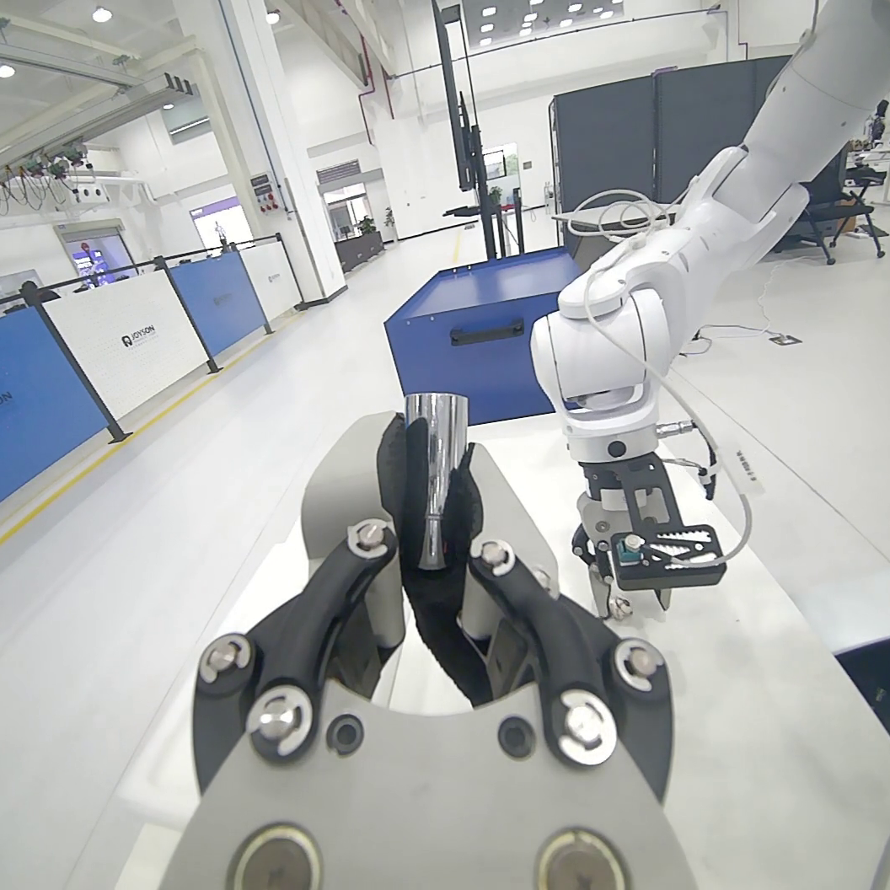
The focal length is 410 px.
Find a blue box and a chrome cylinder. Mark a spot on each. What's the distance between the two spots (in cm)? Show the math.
Blue box: at (462, 335), depth ~ 77.3 cm
Chrome cylinder: at (443, 412), depth ~ 11.1 cm
Offset across the image ~ 22.1 cm
Depth offset = 77.3 - 11.1 = 66.2 cm
Straight-line distance = sqrt(offset across the image**2 + depth offset**2) = sqrt(22.1**2 + 66.2**2) = 69.8 cm
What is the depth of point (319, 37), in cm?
484.1
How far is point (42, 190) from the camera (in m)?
4.375
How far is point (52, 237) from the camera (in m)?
4.554
